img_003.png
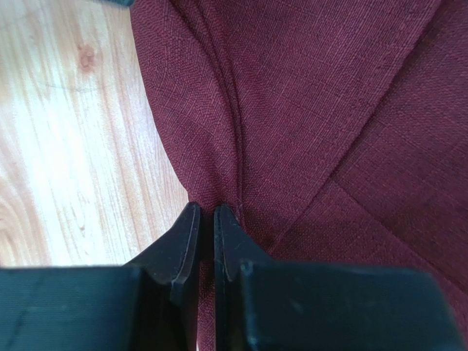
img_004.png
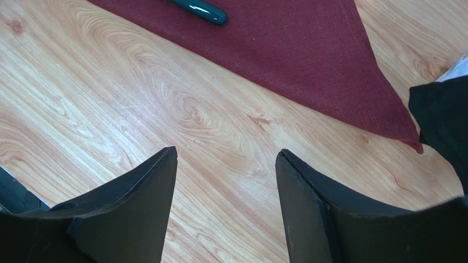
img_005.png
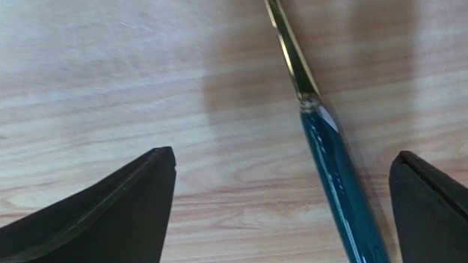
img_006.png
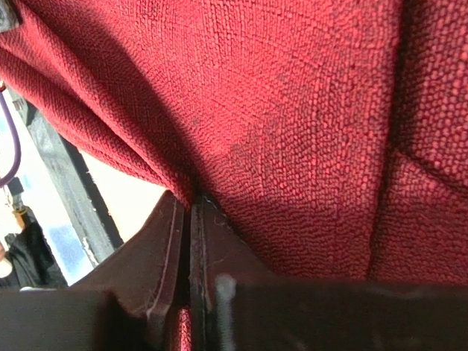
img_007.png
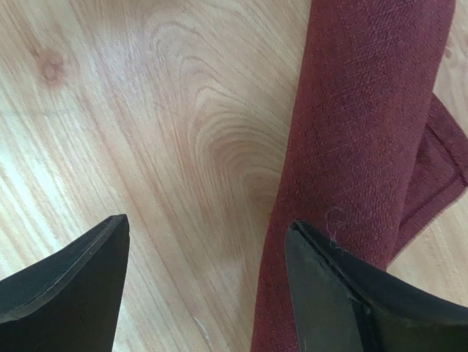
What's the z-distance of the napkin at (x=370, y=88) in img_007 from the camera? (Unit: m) 0.165 m
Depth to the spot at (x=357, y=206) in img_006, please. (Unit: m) 0.098 m
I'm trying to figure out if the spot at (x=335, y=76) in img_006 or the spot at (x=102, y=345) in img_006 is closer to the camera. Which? The spot at (x=102, y=345) in img_006
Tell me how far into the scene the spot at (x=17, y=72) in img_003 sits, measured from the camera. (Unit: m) 0.186 m
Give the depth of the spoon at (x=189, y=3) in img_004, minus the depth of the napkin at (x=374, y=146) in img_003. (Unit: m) 0.127 m
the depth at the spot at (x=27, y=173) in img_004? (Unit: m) 0.272 m
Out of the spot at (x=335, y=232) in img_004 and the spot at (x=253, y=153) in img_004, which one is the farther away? The spot at (x=253, y=153) in img_004
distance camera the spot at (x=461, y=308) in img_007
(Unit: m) 0.078 m
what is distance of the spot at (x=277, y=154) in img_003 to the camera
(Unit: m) 0.146 m
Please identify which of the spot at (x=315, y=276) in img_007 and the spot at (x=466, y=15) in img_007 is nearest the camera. The spot at (x=315, y=276) in img_007
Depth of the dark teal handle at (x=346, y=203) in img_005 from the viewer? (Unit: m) 0.175 m
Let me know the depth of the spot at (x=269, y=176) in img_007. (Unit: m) 0.193 m
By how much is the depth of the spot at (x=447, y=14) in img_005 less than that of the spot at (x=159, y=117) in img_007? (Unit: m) 0.031 m
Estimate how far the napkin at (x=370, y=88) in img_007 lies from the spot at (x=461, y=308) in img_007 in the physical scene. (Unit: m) 0.104 m
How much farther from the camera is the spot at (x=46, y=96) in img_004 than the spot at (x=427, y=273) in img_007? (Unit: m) 0.060 m
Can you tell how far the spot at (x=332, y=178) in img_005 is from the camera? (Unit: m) 0.172 m
